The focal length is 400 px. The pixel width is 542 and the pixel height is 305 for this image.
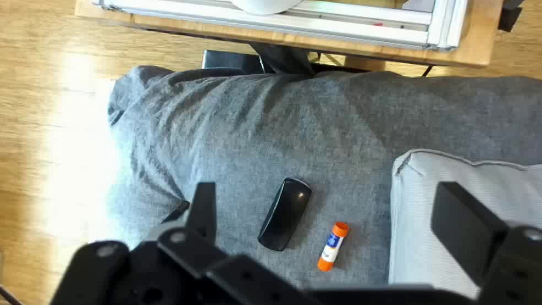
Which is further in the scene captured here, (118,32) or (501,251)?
(118,32)

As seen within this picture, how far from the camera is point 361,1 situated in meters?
0.55

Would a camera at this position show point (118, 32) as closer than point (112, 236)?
No

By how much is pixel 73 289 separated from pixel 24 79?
5.579 feet

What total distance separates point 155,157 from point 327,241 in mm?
420

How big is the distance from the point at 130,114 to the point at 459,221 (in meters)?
0.91

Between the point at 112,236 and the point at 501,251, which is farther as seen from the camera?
the point at 112,236

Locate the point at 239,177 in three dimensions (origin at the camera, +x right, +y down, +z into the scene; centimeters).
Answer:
(-6.7, 5.3, 84.3)

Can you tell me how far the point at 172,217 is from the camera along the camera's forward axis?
2.963 ft

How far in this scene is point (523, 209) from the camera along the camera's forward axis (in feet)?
2.01

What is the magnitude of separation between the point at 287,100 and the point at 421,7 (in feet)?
1.31

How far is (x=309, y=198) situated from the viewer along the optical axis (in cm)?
79.8

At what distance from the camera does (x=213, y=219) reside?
133mm

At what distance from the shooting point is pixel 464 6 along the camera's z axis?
0.52 meters

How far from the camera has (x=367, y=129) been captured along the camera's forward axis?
32.31 inches

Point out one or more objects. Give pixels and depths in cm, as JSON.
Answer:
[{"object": "black case", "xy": [286, 214], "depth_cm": 80.5}, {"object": "glue stick", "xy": [332, 247], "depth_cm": 78.6}]

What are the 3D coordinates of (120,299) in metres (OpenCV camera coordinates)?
(-0.039, 0.038, 0.103)

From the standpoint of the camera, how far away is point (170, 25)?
61.2 cm
